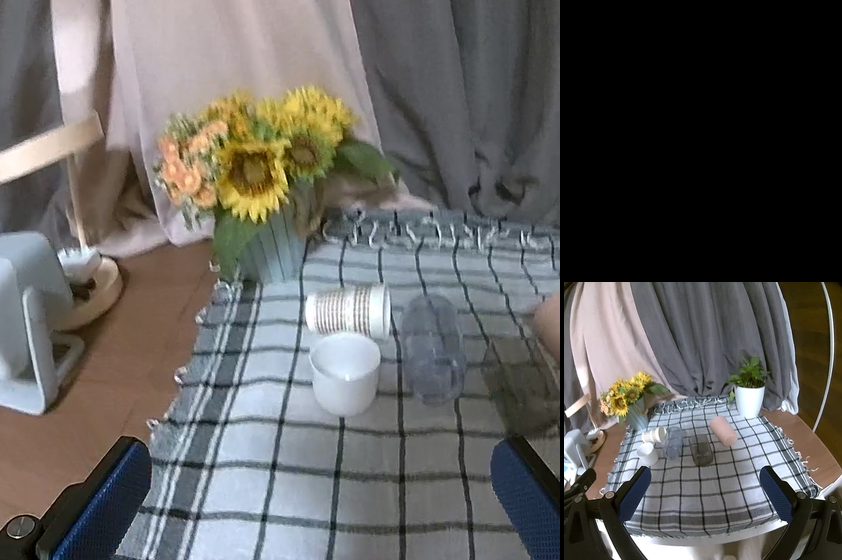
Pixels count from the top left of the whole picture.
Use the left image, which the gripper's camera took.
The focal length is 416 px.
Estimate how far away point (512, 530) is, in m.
0.298
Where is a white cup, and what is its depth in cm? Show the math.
Location: (345, 372)
Edges: (345, 332), (345, 418)
Span in pixels = 418 - 332 = 86 px
Real span: about 8.5 cm
Depth = focal length * real span / span in pixels = 416 * 8.5 / 86 = 41.1 cm
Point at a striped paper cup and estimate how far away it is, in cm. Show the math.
Location: (347, 308)
Edges: (305, 316), (391, 311)
Span in pixels = sqrt((391 - 305)^2 + (316 - 311)^2) = 86 px
Real span: about 10.1 cm
Depth = focal length * real span / span in pixels = 416 * 10.1 / 86 = 48.9 cm
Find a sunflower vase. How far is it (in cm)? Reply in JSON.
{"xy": [269, 259], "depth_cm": 57.9}
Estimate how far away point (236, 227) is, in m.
0.474
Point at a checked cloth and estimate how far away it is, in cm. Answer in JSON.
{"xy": [360, 504], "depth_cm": 33.4}
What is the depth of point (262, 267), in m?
0.591
